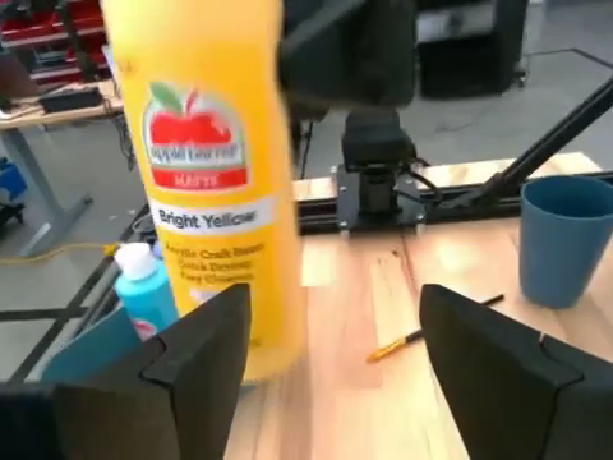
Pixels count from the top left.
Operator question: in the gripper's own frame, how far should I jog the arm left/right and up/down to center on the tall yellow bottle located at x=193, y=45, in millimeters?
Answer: The sideways and vertical offset from the gripper's axis to the tall yellow bottle located at x=193, y=45 is 39 mm left and 65 mm up.
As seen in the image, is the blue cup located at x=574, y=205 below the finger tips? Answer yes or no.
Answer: No.
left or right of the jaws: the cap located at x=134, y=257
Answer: The cap located at x=134, y=257? left.
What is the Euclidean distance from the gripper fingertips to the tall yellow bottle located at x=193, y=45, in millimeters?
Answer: About 80 mm from the tall yellow bottle located at x=193, y=45.
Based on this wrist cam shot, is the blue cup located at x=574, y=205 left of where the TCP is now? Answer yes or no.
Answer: No.
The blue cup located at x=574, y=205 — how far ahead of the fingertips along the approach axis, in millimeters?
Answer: 308 mm or so.
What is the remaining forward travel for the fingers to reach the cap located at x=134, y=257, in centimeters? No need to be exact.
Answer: Around 22 cm to go.
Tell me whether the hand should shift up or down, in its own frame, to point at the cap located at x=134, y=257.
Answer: To aim directly at the cap located at x=134, y=257, the end effector must shift, in its own frame, down.
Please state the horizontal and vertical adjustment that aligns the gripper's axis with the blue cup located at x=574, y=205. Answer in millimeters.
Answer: The sideways and vertical offset from the gripper's axis to the blue cup located at x=574, y=205 is 267 mm right and 60 mm down.
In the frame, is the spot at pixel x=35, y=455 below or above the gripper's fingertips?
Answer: The spot at pixel x=35, y=455 appears below the gripper's fingertips in the frame.
